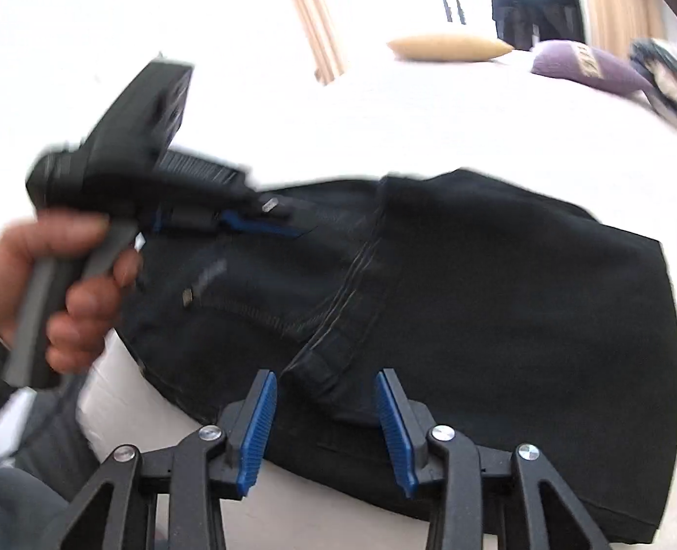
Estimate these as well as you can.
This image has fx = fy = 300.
If I'm looking through this camera, how far away is the spot at (178, 355)?
=> The image puts the spot at (178, 355) at a depth of 21.7 cm.
If I'm looking through this camera, how far away is the spot at (93, 178)?
=> The image puts the spot at (93, 178) at a depth of 9.7 cm.
If I'm looking through this camera, how far away is the spot at (133, 132)?
=> The image puts the spot at (133, 132) at a depth of 11.9 cm.
If I'm looking through this camera, how far away is the spot at (357, 521)?
=> The image puts the spot at (357, 521) at a depth of 12.7 cm.
If I'm looking through this camera, how far away is the spot at (572, 400)?
=> The image puts the spot at (572, 400) at a depth of 12.9 cm.
